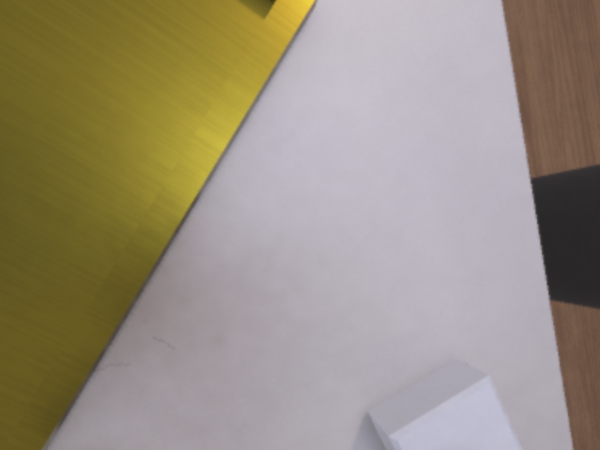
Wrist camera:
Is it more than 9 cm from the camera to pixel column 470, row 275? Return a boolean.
true
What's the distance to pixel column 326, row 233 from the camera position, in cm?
around 12.9 cm
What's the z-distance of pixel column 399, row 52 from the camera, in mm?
around 134 mm
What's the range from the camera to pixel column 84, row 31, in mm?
around 119 mm
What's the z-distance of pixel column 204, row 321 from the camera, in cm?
around 12.3 cm
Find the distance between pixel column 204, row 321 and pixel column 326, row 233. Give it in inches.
around 1.6 in
